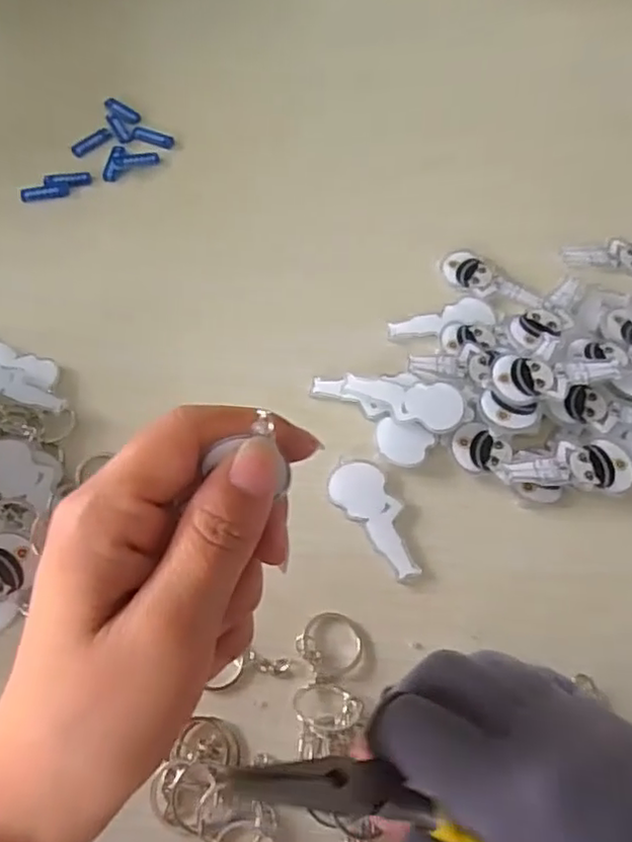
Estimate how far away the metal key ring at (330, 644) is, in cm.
25.8
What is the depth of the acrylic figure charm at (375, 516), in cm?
28.4
